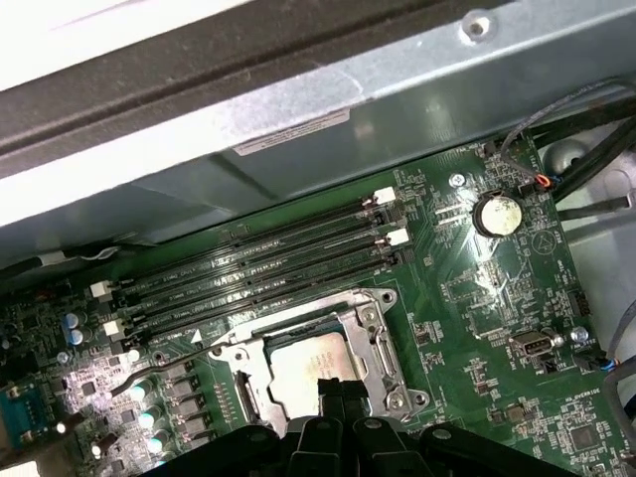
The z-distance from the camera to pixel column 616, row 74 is 0.16 m.
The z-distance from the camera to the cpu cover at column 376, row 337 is 0.20 m.
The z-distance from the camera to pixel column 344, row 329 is 0.20 m.
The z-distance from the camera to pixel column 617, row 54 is 0.12 m.
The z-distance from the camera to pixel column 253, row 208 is 0.20 m.
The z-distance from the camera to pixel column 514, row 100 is 0.14 m.
